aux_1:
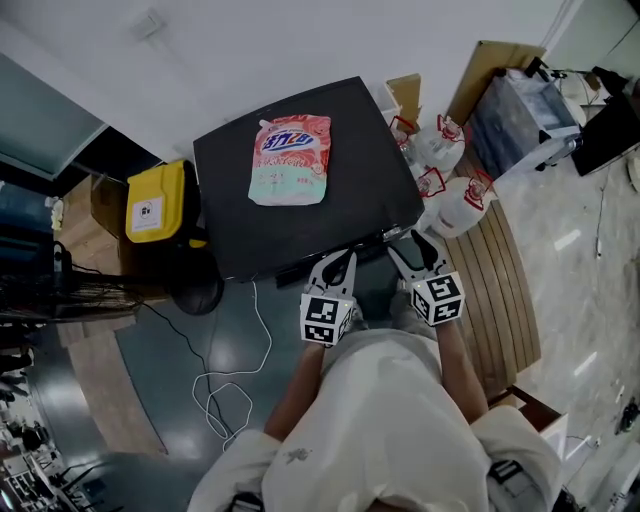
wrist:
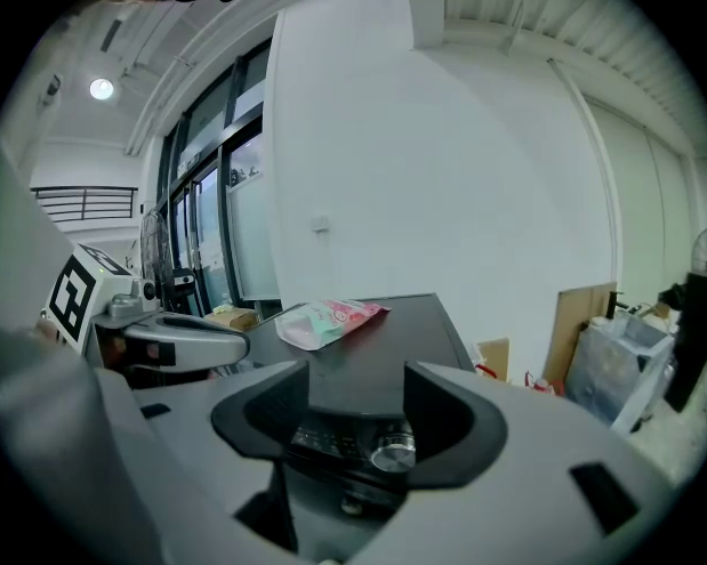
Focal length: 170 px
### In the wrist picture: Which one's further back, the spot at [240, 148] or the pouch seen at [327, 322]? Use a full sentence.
Seen from the camera, of the spot at [240, 148] and the pouch seen at [327, 322] the further one is the spot at [240, 148].

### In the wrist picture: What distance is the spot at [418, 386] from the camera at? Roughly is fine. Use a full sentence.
The camera sees the spot at [418, 386] at a depth of 77 mm.

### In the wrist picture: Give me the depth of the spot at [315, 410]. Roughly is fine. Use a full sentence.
The scene depth at the spot at [315, 410] is 184 mm.

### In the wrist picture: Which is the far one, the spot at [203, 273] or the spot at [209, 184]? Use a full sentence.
Seen from the camera, of the spot at [203, 273] and the spot at [209, 184] the further one is the spot at [203, 273].

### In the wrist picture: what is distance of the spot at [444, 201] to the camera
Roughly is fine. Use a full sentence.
The distance between the lens and the spot at [444, 201] is 725 mm.

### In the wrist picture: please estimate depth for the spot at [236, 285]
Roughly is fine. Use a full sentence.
The depth of the spot at [236, 285] is 1674 mm.

